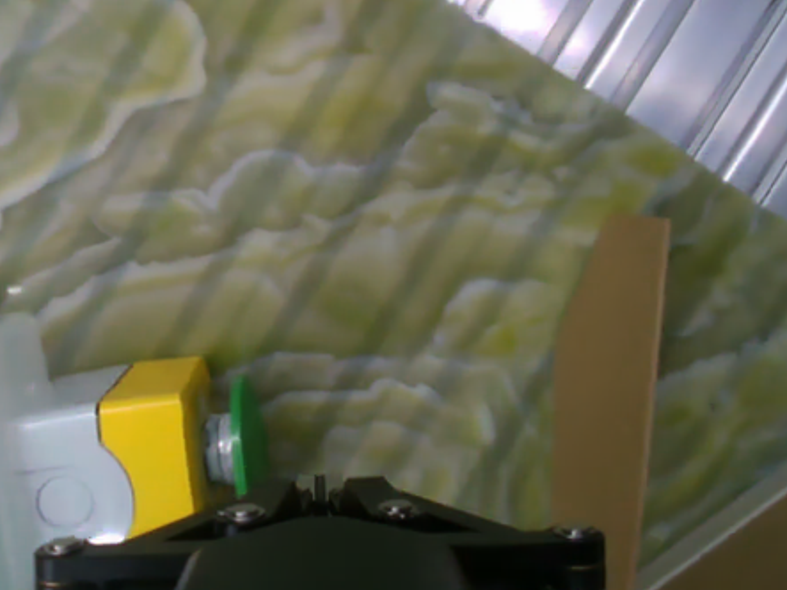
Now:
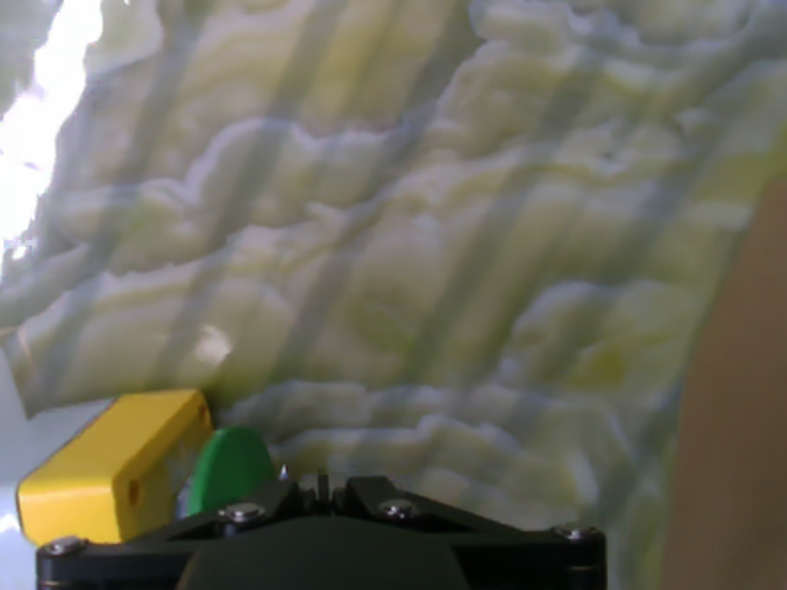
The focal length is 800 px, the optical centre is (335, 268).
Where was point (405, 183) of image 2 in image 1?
[375, 204]
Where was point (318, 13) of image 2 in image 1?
[323, 79]
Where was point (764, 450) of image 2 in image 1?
[619, 366]
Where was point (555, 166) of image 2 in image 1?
[476, 197]
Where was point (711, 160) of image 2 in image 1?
[573, 200]
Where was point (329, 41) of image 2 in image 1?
[329, 100]
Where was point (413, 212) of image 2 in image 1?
[379, 224]
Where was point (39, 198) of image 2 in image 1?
[82, 198]
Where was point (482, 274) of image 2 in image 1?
[424, 271]
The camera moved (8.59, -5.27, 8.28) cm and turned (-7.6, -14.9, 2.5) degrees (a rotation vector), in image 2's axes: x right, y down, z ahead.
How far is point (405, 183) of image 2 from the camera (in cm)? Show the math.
In image 1: (375, 204)
Lens distortion: small
With the camera's turn undone = (375, 204) rotated by (7.6, 14.9, -2.5) degrees = (589, 82)
Parallax in x = 589 - 405 = 184 px
Pixels from centre = 589 - 335 = 254 px
Depth = (focal length · move right - pixels from centre · move ahead) / parallax = (800 · 8.59 - 254 · 8.28) / 184 = (6872 - 2103.12) / 184 = 4768.88 / 184 = 25.9 cm
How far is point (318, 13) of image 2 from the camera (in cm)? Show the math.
In image 1: (323, 79)
Lens distortion: small
With the camera's turn undone = (323, 79) rotated by (7.6, 14.9, -2.5) degrees = (528, -50)
Parallax in x = 528 - 318 = 210 px
Pixels from centre = 528 - 335 = 193 px
Depth = (focal length · move right - pixels from centre · move ahead) / parallax = (800 · 8.59 - 193 · 8.28) / 210 = (6872 - 1598.04) / 210 = 5273.96 / 210 = 25.1 cm
